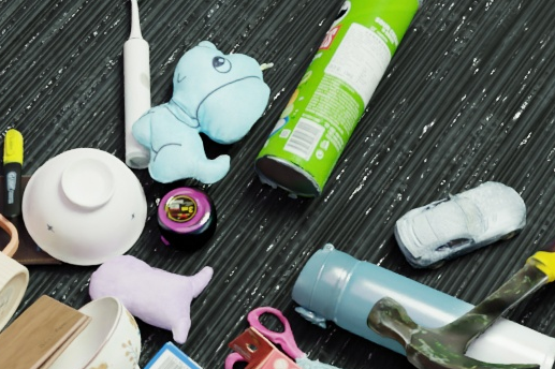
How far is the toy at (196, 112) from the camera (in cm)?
95.8
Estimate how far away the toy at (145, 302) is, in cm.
89.6
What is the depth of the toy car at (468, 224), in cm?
88.8
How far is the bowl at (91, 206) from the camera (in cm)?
91.3
